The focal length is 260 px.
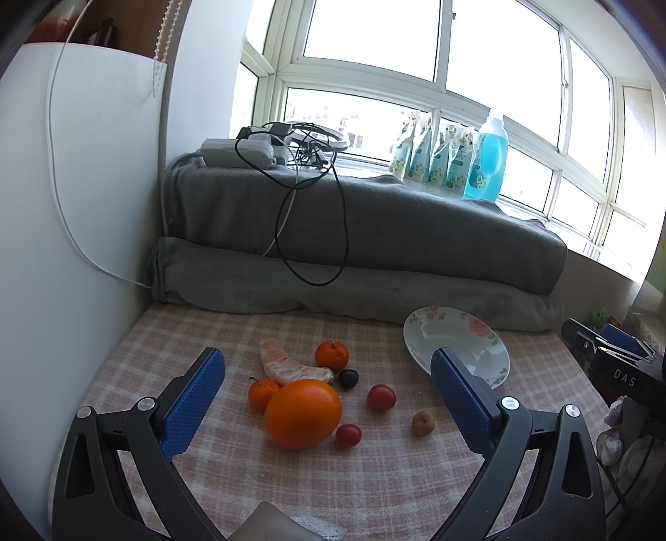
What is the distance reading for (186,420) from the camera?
67 mm

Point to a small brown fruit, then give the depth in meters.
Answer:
(423, 423), 0.224 meters

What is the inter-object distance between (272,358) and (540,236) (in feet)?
1.76

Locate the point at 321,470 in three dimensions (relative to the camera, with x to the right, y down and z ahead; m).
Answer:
(-0.006, 0.181, 0.190)

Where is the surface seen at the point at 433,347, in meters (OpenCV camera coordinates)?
(0.162, 0.108, 0.358)

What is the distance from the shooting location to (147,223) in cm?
33.4

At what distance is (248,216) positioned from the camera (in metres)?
0.38

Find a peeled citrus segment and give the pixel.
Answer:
(287,368)

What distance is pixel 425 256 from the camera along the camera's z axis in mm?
405

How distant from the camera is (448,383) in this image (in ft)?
0.28

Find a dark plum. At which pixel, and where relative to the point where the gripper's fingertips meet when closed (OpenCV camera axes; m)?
(349, 378), offset (0.025, 0.084, 0.154)

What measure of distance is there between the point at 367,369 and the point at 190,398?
275 mm

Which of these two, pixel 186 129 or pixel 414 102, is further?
pixel 414 102

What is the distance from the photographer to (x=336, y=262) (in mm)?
412

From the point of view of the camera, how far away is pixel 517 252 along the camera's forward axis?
395mm

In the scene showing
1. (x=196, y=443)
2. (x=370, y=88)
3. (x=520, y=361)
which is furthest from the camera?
(x=370, y=88)

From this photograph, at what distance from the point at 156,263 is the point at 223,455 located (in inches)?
11.44

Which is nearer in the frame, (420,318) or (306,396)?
(306,396)

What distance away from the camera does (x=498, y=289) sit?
40.8 cm

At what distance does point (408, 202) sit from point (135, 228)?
422 millimetres
